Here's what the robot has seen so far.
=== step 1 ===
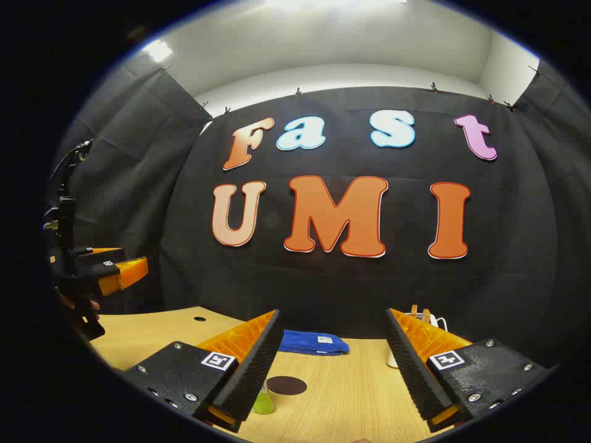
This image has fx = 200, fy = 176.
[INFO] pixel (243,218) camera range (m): 0.806
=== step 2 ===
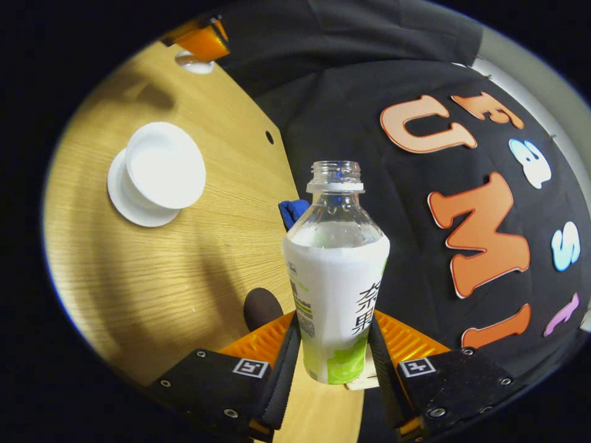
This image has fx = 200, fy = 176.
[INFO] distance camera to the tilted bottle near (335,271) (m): 0.082
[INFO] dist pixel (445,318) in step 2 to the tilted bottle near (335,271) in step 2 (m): 0.554
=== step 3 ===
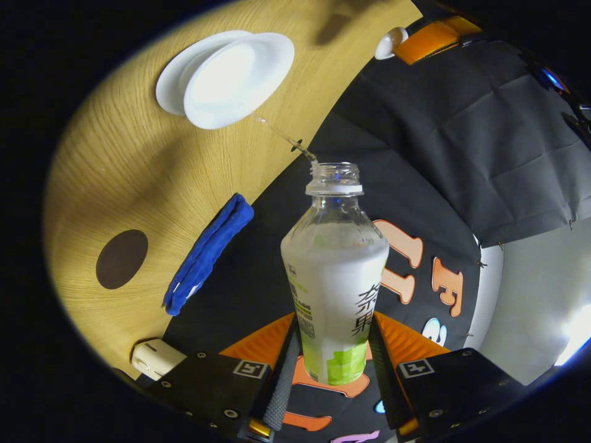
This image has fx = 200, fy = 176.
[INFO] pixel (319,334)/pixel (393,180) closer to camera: pixel (319,334)
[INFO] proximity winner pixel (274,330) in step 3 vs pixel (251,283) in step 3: pixel (274,330) in step 3
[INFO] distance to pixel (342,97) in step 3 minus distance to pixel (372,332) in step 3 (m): 0.576
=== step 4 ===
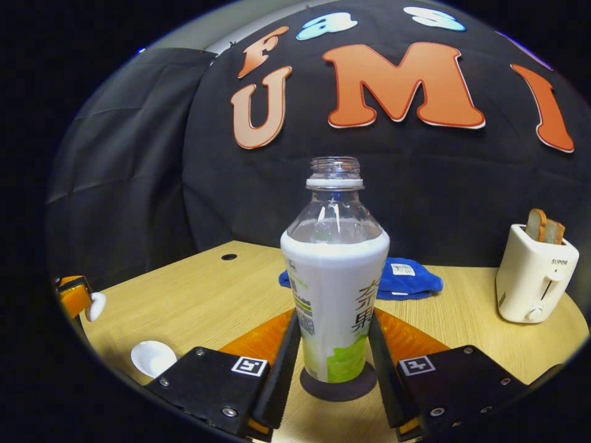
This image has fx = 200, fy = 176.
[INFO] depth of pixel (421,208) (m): 0.366
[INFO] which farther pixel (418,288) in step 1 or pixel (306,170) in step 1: pixel (306,170) in step 1
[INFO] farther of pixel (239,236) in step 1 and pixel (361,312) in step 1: pixel (239,236) in step 1
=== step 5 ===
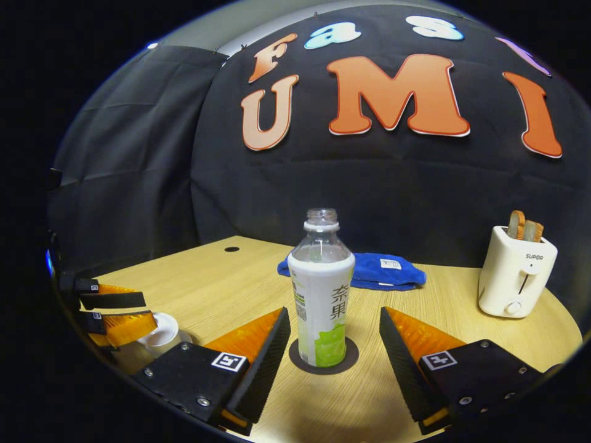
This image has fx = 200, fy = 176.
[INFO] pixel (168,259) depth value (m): 0.543
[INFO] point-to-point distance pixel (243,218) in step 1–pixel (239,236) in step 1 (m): 0.088
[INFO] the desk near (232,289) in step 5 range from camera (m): 0.393
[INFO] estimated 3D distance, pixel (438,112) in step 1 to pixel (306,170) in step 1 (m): 0.745
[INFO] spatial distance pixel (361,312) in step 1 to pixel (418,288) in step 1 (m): 0.207
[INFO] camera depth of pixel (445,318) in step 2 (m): 0.363
